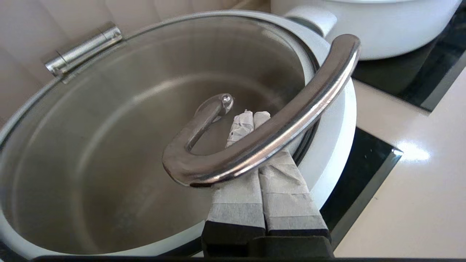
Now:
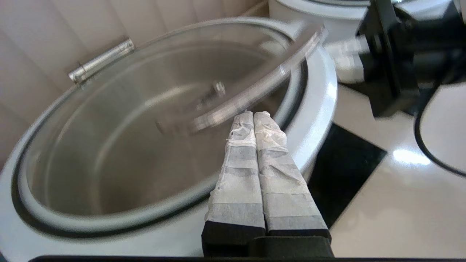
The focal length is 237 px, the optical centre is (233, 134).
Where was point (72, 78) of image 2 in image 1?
[50, 69]
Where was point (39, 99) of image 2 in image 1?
[15, 93]
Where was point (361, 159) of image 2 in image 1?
[373, 158]
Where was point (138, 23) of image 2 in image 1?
[126, 9]
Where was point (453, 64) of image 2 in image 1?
out of view
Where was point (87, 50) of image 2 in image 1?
[69, 38]
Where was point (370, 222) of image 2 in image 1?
[385, 229]
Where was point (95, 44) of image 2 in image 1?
[77, 32]
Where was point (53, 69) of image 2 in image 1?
[30, 59]
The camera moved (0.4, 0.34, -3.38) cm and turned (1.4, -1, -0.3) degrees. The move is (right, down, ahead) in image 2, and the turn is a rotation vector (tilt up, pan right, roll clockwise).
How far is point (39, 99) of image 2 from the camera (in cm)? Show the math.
Same point in image 1: (15, 93)
Lens distortion: small
With the camera's turn undone = (15, 93) rotated by (-1.4, 1, 0.3) degrees = (24, 98)
Shift in x = 24 - 39 = -15 px
Pixels from centre = 24 - 233 = -209 px
Depth = (focal length · move right - pixels from centre · move ahead) / shift = (237 · 0.4 - (-209) · (-3.38)) / (-15) = (94.8 - 706.42) / (-15) = -611.62 / (-15) = 40.8 cm
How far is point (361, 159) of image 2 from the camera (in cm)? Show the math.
Same point in image 1: (373, 158)
Lens distortion: small
With the camera's turn undone = (373, 158) rotated by (-1.4, 1, 0.3) degrees = (379, 165)
Shift in x = 379 - 361 = 18 px
Pixels from centre = 379 - 233 = 146 px
Depth = (focal length · move right - pixels from centre · move ahead) / shift = (237 · 0.4 - 146 · (-3.38)) / 18 = (94.8 - (-493.48)) / 18 = 588.28 / 18 = 32.7 cm
